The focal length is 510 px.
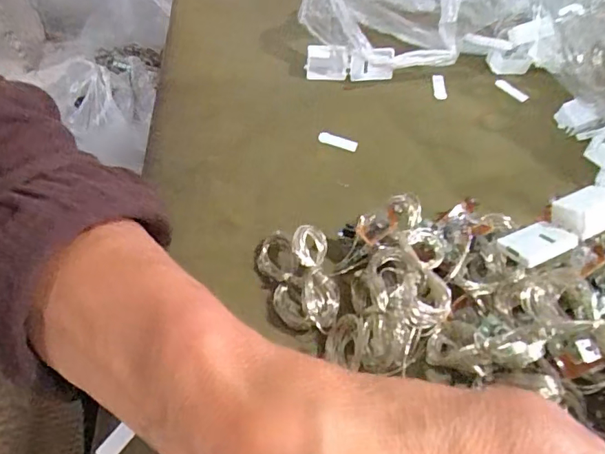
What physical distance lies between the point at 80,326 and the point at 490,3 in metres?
0.334

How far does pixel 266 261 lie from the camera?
0.238 m

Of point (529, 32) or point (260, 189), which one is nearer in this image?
point (260, 189)

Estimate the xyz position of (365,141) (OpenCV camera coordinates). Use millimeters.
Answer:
(36, -49, 295)

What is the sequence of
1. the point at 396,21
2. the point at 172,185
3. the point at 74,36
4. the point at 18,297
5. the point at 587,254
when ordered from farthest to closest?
the point at 74,36, the point at 396,21, the point at 172,185, the point at 587,254, the point at 18,297

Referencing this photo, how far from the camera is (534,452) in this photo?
0.111m

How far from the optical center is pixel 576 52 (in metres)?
0.320

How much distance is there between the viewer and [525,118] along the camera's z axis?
0.317m

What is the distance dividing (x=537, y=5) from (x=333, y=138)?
0.190 metres

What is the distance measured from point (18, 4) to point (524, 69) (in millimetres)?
1256

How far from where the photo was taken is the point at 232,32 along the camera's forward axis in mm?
359

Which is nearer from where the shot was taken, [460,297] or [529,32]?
[460,297]

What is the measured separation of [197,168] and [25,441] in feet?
0.685

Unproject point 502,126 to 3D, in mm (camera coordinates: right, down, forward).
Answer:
(122, -61, 310)

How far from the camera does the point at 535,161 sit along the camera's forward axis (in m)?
0.297

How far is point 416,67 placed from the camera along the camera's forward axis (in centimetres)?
31.7

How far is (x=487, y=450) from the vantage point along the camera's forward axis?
11.1cm

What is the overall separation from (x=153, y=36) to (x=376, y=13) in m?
0.869

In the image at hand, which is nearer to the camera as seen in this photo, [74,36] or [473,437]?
[473,437]

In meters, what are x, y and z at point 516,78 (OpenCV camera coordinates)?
(0.142, -0.099, 0.339)

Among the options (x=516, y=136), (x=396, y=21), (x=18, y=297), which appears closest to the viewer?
(x=18, y=297)

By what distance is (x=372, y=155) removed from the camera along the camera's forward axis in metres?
0.292

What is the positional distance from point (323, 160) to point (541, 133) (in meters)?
0.136
